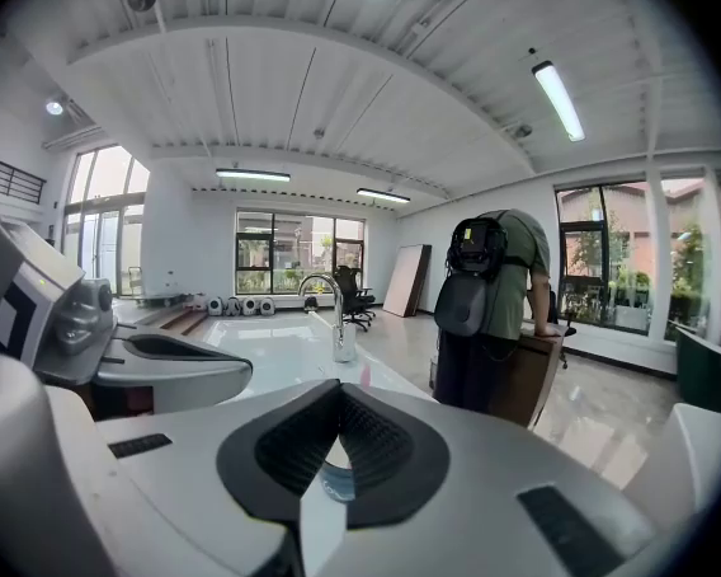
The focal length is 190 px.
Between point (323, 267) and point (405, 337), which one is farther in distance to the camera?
point (323, 267)

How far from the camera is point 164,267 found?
263.8 cm

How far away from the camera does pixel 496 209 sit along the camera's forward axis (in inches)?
109.49

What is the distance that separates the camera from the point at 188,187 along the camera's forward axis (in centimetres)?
268.2

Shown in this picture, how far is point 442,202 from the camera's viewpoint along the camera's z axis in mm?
3680

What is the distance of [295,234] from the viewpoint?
407.5cm

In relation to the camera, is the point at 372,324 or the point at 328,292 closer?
the point at 372,324

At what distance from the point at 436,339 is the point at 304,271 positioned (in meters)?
3.10

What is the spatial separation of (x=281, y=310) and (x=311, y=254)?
1.45m

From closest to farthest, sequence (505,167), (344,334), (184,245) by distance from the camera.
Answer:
(344,334) < (505,167) < (184,245)

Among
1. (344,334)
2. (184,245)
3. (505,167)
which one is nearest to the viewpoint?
(344,334)

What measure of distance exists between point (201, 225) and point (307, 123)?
3039 millimetres

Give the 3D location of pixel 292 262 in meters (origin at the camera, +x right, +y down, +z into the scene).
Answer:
(-1.526, -0.591, 4.134)

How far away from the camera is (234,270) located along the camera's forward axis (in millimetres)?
3501

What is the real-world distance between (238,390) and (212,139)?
9.777 feet

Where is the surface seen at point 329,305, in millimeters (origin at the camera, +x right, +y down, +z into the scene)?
(-702, 390, 4288)

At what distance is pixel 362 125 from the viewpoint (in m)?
1.77

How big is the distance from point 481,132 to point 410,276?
8.993 ft

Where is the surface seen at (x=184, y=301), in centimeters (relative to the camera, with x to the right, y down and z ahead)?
(-347.3, 26.9, 292.7)

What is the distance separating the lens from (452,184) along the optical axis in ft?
10.32

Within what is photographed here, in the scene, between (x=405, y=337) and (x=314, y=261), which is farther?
(x=314, y=261)

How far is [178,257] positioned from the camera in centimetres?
288.2

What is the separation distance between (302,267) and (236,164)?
2.48 metres
